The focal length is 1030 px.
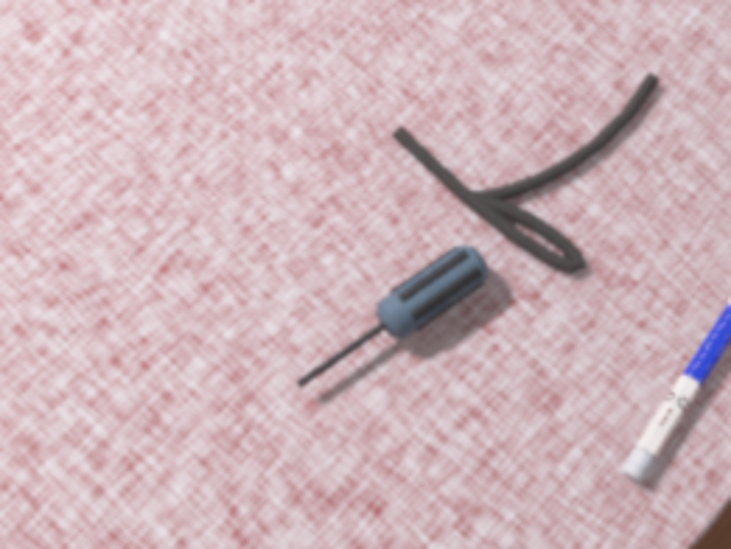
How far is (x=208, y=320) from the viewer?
1.407 ft

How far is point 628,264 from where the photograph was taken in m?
0.434

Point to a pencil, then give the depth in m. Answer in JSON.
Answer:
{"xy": [701, 368], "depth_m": 0.411}

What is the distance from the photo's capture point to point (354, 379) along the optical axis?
1.380ft

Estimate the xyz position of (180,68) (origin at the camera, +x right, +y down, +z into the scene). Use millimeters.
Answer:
(-79, -88, 463)

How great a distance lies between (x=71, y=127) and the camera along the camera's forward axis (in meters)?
0.455

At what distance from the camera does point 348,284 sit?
17.04 inches

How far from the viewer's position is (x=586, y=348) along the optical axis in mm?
423

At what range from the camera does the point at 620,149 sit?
0.450 meters

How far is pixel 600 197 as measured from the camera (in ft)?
1.454

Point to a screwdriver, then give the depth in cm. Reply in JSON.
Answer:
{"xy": [418, 301], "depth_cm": 41.1}
